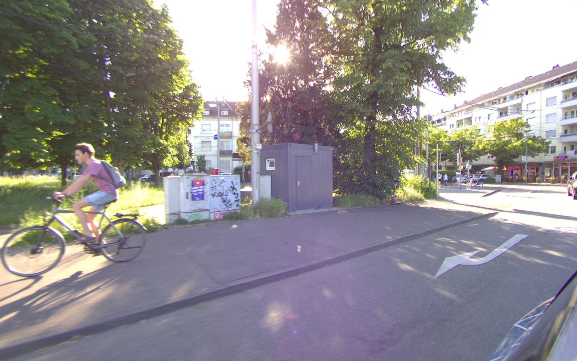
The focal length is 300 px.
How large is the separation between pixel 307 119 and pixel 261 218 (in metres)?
7.83

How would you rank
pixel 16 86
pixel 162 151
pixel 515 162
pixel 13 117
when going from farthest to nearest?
pixel 515 162 → pixel 162 151 → pixel 13 117 → pixel 16 86

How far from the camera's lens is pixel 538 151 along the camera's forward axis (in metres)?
53.5

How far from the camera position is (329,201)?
12855 millimetres

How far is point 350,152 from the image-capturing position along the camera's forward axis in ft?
50.4

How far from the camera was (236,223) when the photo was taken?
8424 millimetres

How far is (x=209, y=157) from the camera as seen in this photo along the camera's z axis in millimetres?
62434

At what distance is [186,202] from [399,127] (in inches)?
449

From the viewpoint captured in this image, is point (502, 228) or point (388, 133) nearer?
point (502, 228)

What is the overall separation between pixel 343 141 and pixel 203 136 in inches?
1963

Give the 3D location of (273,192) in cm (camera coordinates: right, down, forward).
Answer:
(-44, 61, 1198)

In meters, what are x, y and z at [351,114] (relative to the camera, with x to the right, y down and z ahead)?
(3.31, -2.99, 14.87)

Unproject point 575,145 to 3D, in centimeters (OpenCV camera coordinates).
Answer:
(4743, -493, 4873)

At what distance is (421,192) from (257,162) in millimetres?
12116

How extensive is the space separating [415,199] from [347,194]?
17.2 ft

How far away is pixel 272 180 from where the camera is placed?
12.0 metres

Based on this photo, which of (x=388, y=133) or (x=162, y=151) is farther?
(x=162, y=151)

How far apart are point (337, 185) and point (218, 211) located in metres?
7.68

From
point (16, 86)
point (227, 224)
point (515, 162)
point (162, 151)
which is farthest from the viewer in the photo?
point (515, 162)

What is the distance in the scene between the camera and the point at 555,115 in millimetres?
50446

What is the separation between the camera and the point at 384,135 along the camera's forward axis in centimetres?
1623

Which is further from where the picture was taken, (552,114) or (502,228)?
(552,114)

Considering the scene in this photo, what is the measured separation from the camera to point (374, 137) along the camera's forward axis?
16865mm
